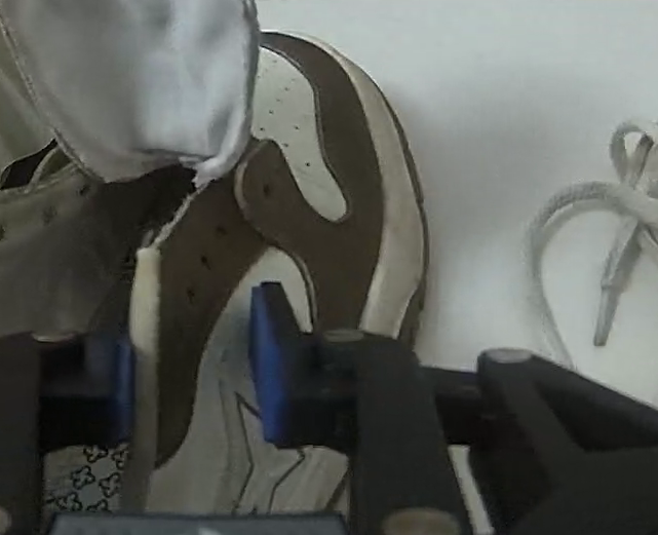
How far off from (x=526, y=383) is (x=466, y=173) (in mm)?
196

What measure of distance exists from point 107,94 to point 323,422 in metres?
0.10

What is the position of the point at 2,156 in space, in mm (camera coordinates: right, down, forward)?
(-301, -98, 661)

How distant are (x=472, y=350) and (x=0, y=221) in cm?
14.3

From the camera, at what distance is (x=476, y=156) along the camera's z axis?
0.28 meters

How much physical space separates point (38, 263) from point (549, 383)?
0.13 m

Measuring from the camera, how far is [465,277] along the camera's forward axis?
0.25 meters

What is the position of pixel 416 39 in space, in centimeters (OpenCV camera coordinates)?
(4.0, -9.8, 32.4)

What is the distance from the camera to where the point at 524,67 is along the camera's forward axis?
30.1 cm

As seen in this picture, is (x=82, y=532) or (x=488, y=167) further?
(x=488, y=167)

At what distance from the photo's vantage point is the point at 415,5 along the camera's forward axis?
0.34m

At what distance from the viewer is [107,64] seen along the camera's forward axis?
159mm

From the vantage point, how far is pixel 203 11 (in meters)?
0.15

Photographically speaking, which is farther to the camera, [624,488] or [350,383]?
[350,383]

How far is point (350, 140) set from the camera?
230 mm

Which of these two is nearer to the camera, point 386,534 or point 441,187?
point 386,534

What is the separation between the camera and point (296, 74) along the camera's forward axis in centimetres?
24.1
